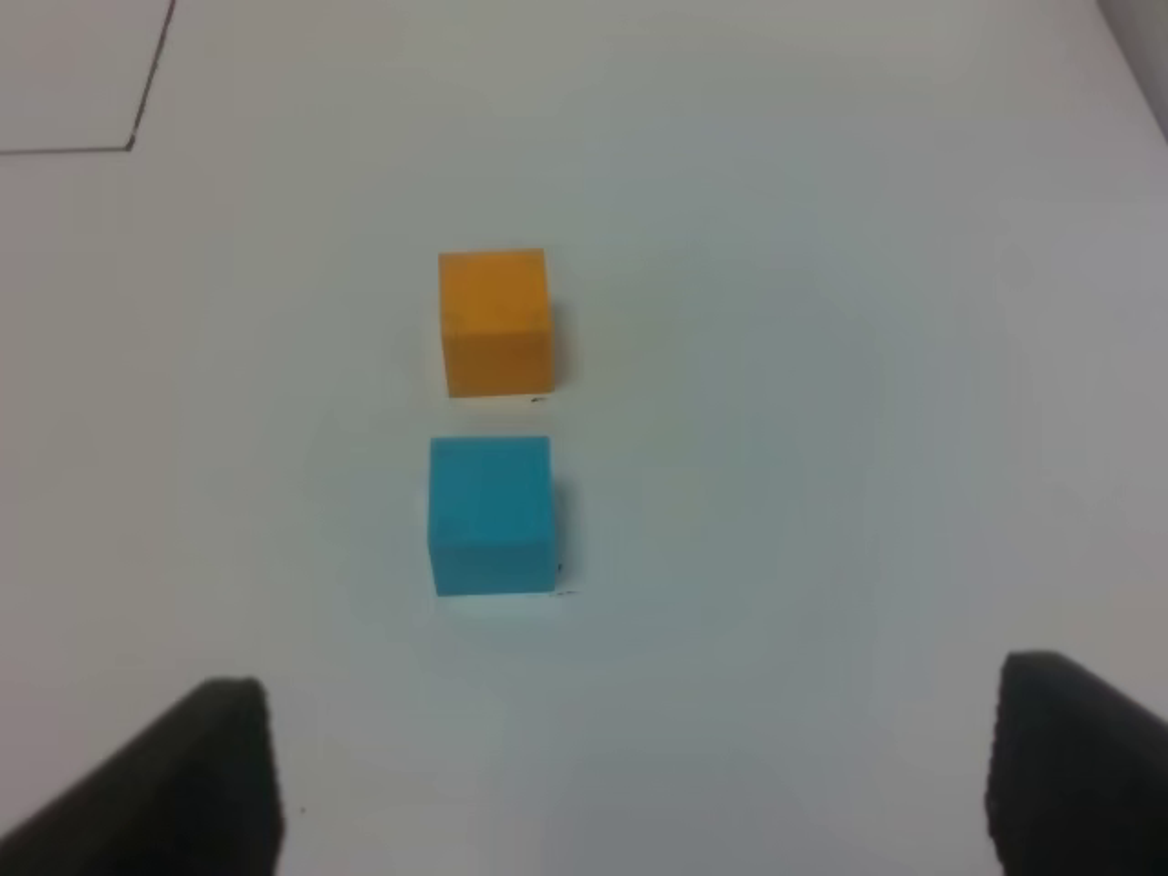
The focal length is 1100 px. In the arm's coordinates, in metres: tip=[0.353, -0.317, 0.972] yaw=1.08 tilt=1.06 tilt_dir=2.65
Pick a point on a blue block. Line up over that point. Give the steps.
Blue block: at (493, 500)
Spot straight below the gripper: below the image
Error right in the image ≈ -0.033 m
Error up in the image ≈ 0.159 m
Image right, in the arm's axes = (cos(yaw), sin(yaw)) = (cos(1.08), sin(1.08)) = (0.471, 0.882)
Image up, in the arm's axes = (-sin(yaw), cos(yaw)) = (-0.882, 0.471)
Move = error right × image right + error up × image up = -0.033 × (0.471, 0.882) + 0.159 × (-0.882, 0.471) = (-0.156, 0.046) m
New position = tip + move = (0.353, -0.317) + (-0.156, 0.046) = (0.197, -0.271) m
Distance to move = √((-0.156)² + 0.046²) = 0.163 m
Already lined up (within 0.02 m)? 0.163 ≥ 0.02, so no
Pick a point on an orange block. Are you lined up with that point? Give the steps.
Orange block: at (497, 309)
Spot straight below the gripper: below the image
Error right in the image ≈ -0.034 m
Error up in the image ≈ 0.245 m
Image right, in the arm's axes = (cos(yaw), sin(yaw)) = (cos(1.08), sin(1.08)) = (0.471, 0.882)
Image up, in the arm's axes = (-sin(yaw), cos(yaw)) = (-0.882, 0.471)
Move = error right × image right + error up × image up = -0.034 × (0.471, 0.882) + 0.245 × (-0.882, 0.471) = (-0.232, 0.085) m
New position = tip + move = (0.353, -0.317) + (-0.232, 0.085) = (0.121, -0.232) m
Distance to move = √((-0.232)² + 0.085²) = 0.247 m
Lined up (within 0.02 m)? 0.247 ≥ 0.02, so no
